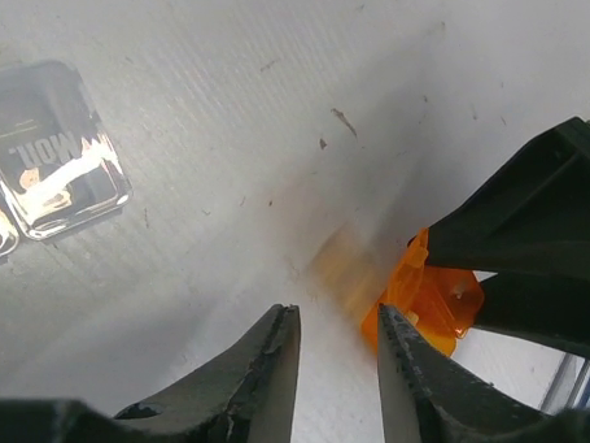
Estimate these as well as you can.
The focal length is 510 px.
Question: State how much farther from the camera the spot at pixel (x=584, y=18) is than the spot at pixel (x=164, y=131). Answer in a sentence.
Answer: Behind the spot at pixel (x=164, y=131), at a greater camera distance, sits the spot at pixel (x=584, y=18), by 194 millimetres.

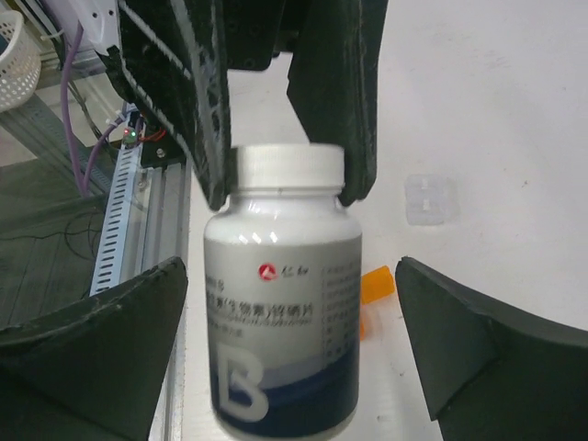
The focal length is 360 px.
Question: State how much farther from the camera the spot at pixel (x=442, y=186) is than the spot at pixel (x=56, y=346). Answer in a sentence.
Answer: Behind the spot at pixel (x=56, y=346), at a greater camera distance, sits the spot at pixel (x=442, y=186), by 335 millimetres.

